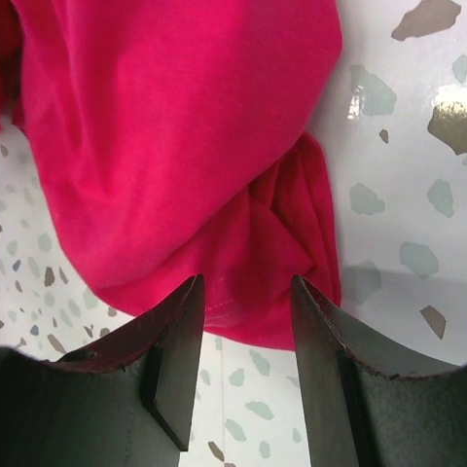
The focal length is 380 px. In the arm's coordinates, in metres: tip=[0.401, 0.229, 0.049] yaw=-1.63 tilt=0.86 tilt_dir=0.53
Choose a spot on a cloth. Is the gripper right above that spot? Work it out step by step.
Cloth: pixel (165, 109)
Spot straight below the gripper: (265, 276)
Error right in the picture ≈ -0.018 m
Error up in the picture ≈ 0.064 m
Picture right, in the arm's axes = (cos(yaw), sin(yaw)) = (cos(-1.63), sin(-1.63)) = (-0.059, -0.998)
Picture up, in the arm's axes = (-sin(yaw), cos(yaw)) = (0.998, -0.059)
Move = error right · picture right + error up · picture up = -0.018 · (-0.059, -0.998) + 0.064 · (0.998, -0.059) = (0.065, 0.014) m
Target = tip + move = (0.401, 0.229) + (0.065, 0.014) = (0.466, 0.243) m
Distance to move = √(0.065² + 0.014²) = 0.066 m
Lined up (within 0.02 m)? 0.066 ≥ 0.02, so no
